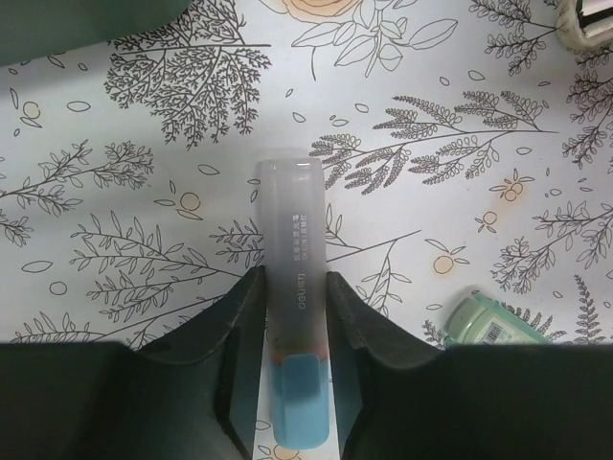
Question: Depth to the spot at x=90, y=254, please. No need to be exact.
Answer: I'd estimate 15 cm.

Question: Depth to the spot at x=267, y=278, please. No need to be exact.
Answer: I'd estimate 15 cm.

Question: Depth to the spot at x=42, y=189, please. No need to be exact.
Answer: I'd estimate 14 cm.

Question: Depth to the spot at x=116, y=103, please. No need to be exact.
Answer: I'd estimate 14 cm.

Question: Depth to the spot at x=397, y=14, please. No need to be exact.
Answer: I'd estimate 14 cm.

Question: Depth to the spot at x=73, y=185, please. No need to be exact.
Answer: I'd estimate 14 cm.

